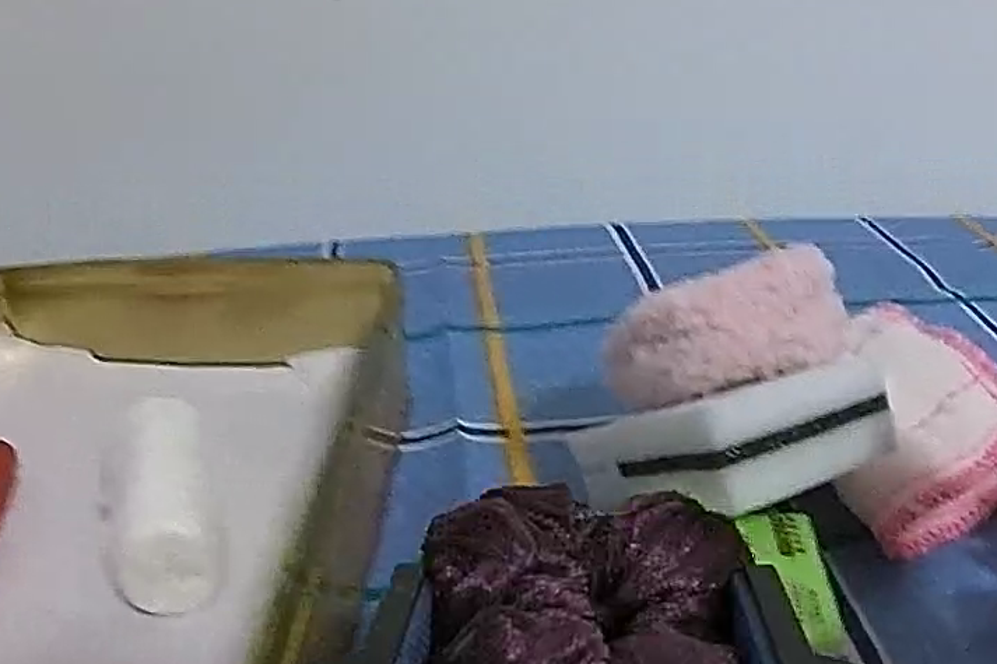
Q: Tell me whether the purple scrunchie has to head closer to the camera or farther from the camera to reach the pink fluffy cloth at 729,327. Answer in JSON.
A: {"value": "farther"}
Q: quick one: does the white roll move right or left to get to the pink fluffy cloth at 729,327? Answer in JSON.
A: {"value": "right"}
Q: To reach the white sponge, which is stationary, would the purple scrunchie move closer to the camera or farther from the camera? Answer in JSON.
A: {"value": "farther"}
